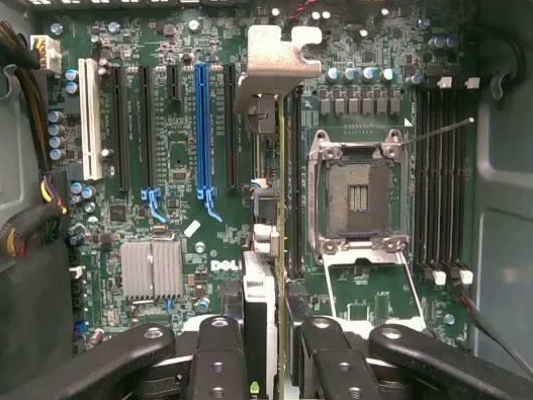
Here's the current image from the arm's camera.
Teleop here, how wide is the empty CPU socket so I can set the jaws (inches)? Answer in a sentence.
The empty CPU socket measures 2.0 inches across.

Tell me the distance from the camera to the motherboard. Answer in inches. Answer in a sentence.
The camera's distance to the motherboard comes out to 11.9 inches.

Estimate the distance that separates the empty CPU socket at (x=357, y=192) and the heatsink at (x=151, y=268). Answer in inches. Answer in a sentence.
The distance of the empty CPU socket from the heatsink is about 6.5 inches.

